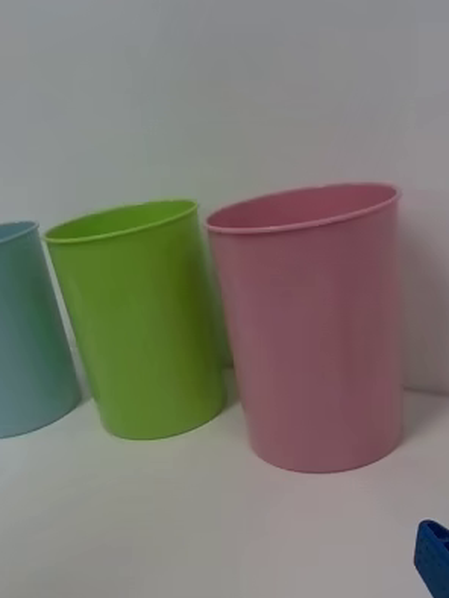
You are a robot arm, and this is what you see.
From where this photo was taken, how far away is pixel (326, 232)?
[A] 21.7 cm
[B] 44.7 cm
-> B
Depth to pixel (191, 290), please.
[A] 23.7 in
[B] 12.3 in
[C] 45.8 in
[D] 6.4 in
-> A
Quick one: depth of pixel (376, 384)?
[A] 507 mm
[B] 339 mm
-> A
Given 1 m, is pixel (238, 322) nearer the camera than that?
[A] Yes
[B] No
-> A
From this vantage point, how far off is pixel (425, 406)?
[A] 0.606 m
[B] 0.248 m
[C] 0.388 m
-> A
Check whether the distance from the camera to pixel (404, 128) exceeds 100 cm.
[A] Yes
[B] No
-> B
